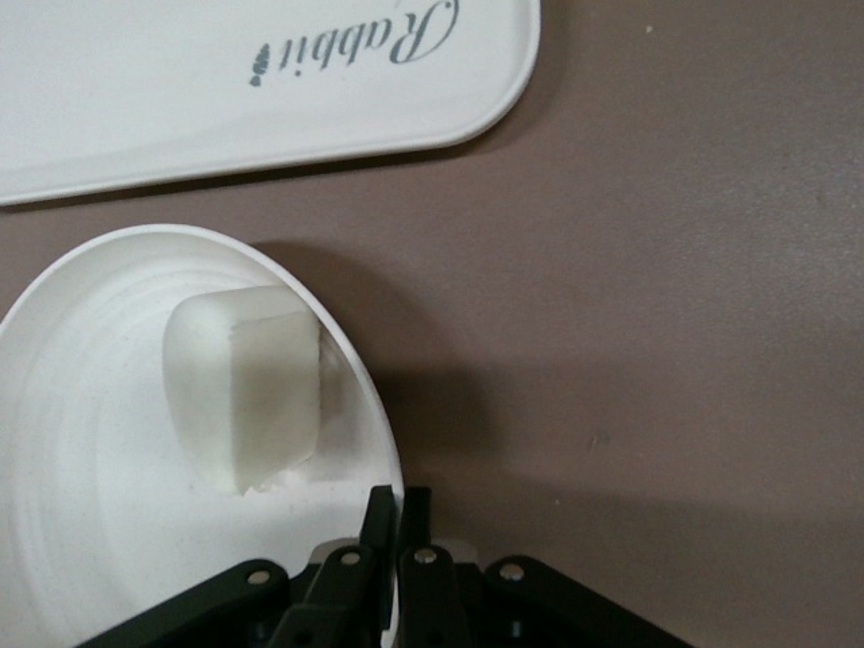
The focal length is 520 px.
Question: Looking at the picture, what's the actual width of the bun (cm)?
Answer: 5.6 cm

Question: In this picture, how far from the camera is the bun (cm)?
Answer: 16.7 cm

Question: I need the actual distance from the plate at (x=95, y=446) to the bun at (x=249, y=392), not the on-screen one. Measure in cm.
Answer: 11.7 cm

